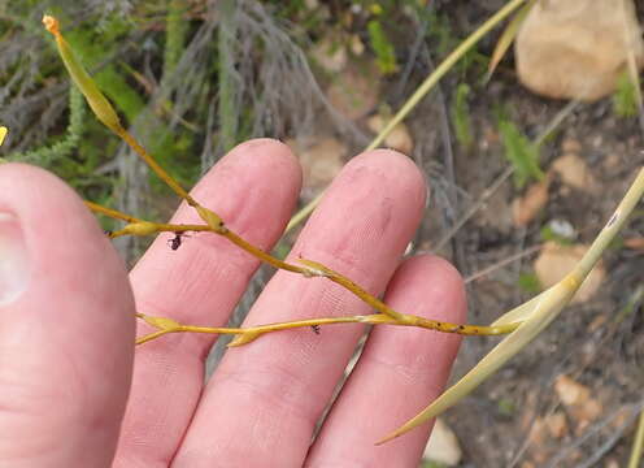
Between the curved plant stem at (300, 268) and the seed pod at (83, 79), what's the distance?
5.5 cm.
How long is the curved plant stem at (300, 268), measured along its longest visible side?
8.2 cm.
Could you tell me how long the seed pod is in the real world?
2.2 cm.
